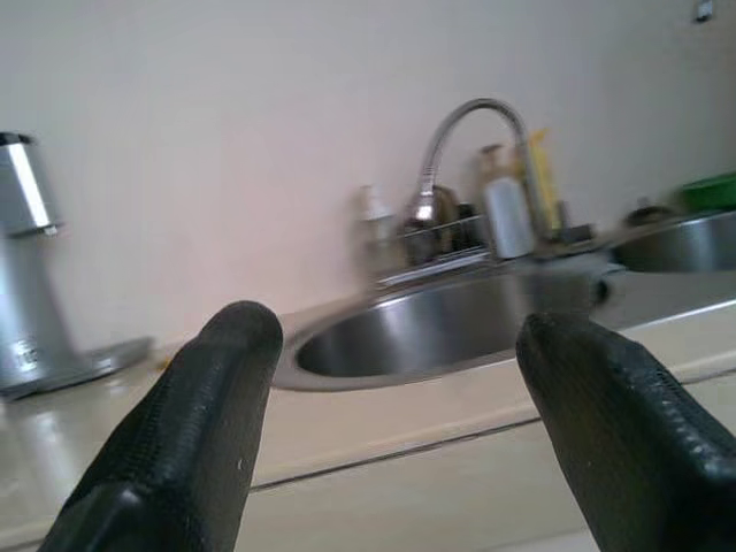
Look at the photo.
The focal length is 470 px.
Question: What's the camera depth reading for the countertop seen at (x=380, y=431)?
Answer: About 277 mm.

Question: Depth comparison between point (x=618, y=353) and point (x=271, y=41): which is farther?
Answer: Point (x=271, y=41).

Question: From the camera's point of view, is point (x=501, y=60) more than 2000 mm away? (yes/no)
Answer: No.

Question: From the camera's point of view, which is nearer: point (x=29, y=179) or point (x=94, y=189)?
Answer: Point (x=29, y=179).

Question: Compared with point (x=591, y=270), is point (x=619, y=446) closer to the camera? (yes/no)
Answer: Yes.

